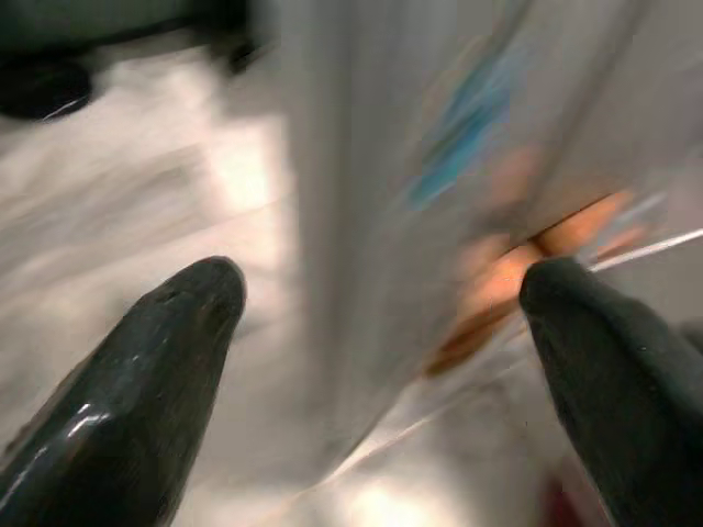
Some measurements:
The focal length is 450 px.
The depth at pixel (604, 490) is 7.4 cm.
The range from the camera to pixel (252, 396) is 81.4 cm.
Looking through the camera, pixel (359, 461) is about 77.7 cm away.
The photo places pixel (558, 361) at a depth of 9.0 cm.
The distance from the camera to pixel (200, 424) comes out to 7.9 cm.
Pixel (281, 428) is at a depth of 79.1 cm.
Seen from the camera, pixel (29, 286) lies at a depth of 89.5 cm.
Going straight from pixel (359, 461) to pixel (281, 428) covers 15.0 cm.
